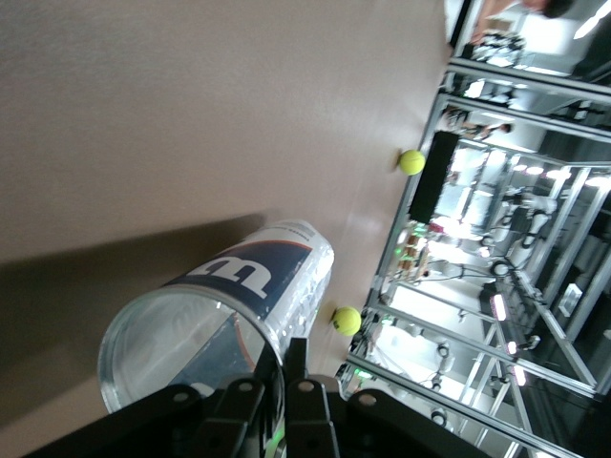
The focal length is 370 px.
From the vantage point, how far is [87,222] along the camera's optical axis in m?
0.16

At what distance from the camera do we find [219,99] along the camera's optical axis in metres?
0.21

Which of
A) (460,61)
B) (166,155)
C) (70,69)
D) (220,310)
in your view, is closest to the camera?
(70,69)

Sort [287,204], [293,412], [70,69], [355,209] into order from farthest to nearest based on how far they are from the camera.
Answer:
[355,209], [287,204], [70,69], [293,412]

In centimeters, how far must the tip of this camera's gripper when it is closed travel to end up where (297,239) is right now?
9.7

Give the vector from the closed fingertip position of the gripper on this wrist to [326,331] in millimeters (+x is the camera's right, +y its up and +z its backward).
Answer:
(50, -162, -678)

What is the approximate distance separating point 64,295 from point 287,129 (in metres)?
0.21

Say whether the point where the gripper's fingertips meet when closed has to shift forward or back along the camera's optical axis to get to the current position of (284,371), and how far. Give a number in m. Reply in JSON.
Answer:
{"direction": "back", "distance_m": 0.025}

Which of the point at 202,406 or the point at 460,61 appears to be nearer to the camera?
the point at 202,406

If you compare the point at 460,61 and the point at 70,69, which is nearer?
the point at 70,69

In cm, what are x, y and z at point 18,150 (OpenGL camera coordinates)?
(-9.6, 2.7, -12.2)

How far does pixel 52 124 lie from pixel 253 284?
0.09 m

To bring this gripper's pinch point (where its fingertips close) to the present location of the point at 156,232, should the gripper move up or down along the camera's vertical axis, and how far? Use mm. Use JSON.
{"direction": "up", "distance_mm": 63}

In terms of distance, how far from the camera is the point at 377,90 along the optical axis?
53.6 cm

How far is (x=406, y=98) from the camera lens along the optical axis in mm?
783

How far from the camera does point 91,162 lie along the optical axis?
148mm

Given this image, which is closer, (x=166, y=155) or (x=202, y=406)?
(x=202, y=406)

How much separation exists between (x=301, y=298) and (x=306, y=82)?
7.93 inches

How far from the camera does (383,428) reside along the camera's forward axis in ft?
0.32

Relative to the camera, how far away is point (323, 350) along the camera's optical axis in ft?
2.99

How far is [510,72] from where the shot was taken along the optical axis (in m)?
1.20

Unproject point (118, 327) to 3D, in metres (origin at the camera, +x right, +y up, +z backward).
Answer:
(-0.077, -0.039, -0.150)

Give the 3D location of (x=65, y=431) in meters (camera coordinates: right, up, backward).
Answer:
(-0.123, -0.101, -0.186)

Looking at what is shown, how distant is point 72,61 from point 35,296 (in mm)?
90

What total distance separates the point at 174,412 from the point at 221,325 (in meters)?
0.12

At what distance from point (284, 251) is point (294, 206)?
0.584ft

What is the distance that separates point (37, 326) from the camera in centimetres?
15.0
